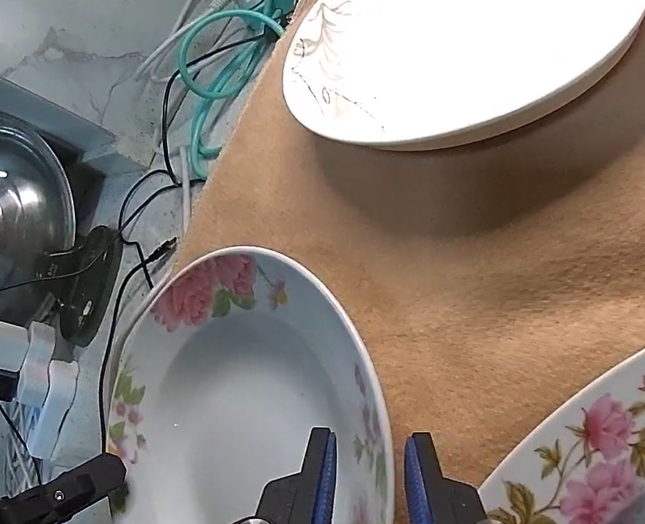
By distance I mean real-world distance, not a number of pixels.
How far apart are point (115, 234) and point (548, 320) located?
426mm

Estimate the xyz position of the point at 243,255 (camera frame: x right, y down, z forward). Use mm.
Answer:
(-31, -3, 176)

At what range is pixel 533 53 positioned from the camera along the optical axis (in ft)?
0.497

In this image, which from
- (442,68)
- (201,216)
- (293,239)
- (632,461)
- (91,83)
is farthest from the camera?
(91,83)

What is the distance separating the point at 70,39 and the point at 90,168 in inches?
7.88

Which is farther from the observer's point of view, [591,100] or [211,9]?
[211,9]

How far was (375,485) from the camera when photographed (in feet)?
0.369

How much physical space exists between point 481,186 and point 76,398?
435 mm

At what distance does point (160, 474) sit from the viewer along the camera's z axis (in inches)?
7.95

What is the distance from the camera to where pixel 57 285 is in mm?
477

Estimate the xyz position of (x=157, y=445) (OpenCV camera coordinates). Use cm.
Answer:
(-8.7, 9.1, 20.8)

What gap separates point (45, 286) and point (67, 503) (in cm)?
39.1

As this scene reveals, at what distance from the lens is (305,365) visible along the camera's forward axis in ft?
0.534

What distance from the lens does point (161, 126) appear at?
45.8 centimetres

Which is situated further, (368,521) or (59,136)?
(59,136)

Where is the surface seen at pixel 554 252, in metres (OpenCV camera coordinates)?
(0.072, -0.005, 0.129)

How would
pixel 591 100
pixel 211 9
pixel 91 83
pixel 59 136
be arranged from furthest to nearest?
pixel 59 136 → pixel 91 83 → pixel 211 9 → pixel 591 100

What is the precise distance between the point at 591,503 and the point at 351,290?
11.9 centimetres

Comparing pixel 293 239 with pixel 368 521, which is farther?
pixel 293 239

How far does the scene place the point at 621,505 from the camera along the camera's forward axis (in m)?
0.077

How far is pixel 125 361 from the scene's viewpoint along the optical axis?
218mm

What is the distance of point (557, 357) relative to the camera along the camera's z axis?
0.118m

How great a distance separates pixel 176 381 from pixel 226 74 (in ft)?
0.937
